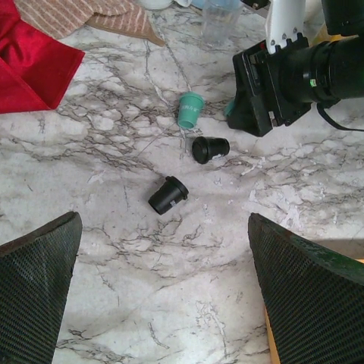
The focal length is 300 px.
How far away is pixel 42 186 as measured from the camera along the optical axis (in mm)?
351

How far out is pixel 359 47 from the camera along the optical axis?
25.8 cm

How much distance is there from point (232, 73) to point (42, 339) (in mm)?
463

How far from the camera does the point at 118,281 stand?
322mm

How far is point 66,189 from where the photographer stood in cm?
35.4

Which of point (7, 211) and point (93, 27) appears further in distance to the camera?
point (93, 27)

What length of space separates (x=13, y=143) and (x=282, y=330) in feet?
1.234

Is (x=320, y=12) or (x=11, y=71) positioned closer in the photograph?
(x=11, y=71)

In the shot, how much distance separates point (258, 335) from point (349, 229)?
186 millimetres

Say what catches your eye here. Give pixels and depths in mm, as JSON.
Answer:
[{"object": "teal pod", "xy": [189, 110], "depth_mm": 401}]

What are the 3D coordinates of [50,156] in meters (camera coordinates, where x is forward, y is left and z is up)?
(0.369, 0.166, 0.032)

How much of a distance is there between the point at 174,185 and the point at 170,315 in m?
0.142

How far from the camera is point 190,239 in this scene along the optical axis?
1.165 feet

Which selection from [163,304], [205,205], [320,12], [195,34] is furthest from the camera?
[320,12]

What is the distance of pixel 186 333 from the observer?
31.2 centimetres

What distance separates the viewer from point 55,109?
398mm

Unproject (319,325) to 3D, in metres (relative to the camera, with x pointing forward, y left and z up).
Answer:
(0.081, -0.037, -0.038)

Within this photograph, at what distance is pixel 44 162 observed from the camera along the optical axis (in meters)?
0.364
